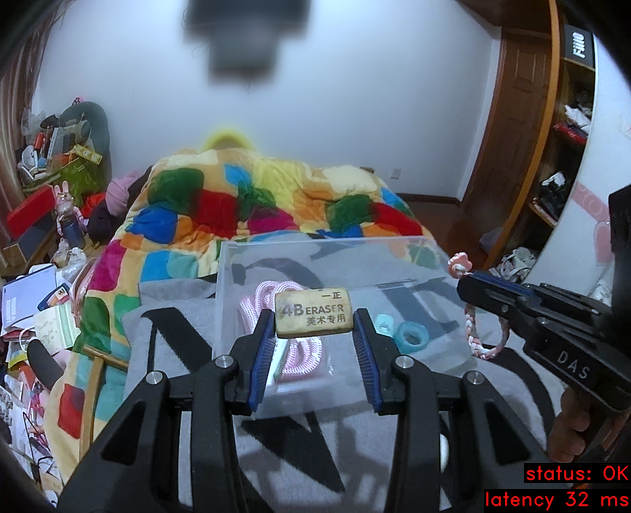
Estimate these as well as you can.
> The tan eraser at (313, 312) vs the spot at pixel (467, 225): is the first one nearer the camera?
yep
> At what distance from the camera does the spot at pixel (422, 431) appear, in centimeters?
around 4.7 centimeters
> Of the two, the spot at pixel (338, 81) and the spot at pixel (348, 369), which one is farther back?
the spot at pixel (338, 81)
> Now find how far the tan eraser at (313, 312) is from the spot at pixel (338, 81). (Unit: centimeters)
around 167.4 centimeters
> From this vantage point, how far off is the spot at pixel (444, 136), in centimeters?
around 173.7 centimeters
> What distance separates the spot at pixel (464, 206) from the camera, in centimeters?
around 209.9 centimeters
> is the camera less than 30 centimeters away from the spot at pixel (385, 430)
yep
